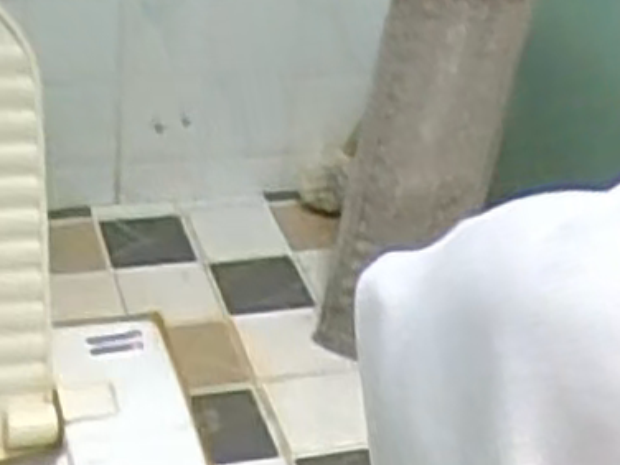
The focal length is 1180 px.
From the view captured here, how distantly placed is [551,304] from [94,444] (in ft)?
2.23

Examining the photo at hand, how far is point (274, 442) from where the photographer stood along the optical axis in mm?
1078

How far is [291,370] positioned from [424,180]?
0.739 feet

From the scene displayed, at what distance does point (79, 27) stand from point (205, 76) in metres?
0.17

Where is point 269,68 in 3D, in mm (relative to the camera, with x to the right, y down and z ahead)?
(-50, -202, 1440)

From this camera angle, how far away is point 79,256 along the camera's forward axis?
126.6cm

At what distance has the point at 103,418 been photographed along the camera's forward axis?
1062 mm

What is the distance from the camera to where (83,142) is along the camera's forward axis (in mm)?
1366

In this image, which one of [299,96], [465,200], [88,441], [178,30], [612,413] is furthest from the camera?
[299,96]

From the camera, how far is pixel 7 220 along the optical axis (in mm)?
1060

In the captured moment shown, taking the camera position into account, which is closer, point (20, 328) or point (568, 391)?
point (568, 391)

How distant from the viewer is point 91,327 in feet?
3.83

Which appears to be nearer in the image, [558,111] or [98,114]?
[558,111]

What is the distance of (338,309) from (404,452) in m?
0.71

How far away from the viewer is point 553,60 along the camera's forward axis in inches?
42.87

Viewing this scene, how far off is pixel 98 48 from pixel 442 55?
1.322 ft

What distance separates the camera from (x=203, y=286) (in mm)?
1240

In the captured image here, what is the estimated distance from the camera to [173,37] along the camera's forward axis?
1.33 meters

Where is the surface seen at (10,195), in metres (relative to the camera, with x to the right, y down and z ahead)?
(-0.274, -0.034, 1.061)

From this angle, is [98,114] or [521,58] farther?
[98,114]

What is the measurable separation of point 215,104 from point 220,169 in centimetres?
8.5

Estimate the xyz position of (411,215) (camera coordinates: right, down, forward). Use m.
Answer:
(0.098, -0.017, 1.149)

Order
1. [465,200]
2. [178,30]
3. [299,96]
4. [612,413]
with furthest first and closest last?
[299,96], [178,30], [465,200], [612,413]
